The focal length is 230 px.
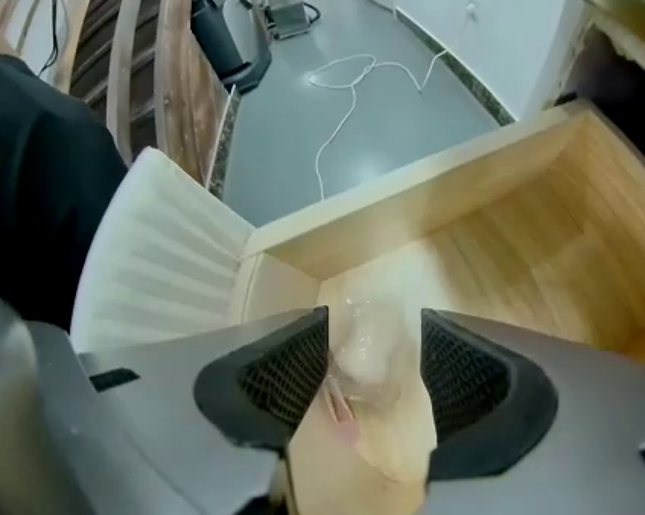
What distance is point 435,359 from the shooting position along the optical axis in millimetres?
100

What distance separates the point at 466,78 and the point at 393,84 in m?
0.418

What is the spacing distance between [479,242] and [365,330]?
5.27 inches

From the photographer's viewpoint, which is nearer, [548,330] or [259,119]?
[548,330]

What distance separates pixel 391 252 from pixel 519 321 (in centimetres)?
13.5

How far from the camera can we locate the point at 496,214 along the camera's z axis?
0.181m

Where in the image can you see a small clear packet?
(373, 368)

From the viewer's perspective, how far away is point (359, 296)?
0.217m

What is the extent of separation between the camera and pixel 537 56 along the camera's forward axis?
35.8cm

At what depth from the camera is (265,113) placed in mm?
1196

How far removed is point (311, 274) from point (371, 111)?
1093 millimetres

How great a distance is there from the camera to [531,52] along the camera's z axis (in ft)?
1.211

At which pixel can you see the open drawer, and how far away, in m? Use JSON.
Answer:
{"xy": [583, 218], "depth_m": 0.133}

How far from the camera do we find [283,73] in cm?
130.7

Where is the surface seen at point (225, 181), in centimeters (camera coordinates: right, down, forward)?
(-49.6, -35.8, 110.8)

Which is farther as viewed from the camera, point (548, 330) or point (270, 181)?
point (270, 181)

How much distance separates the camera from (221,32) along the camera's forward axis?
0.944 m

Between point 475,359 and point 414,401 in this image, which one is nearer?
point 475,359

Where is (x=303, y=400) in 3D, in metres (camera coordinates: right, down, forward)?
(-0.012, 0.072, 0.113)
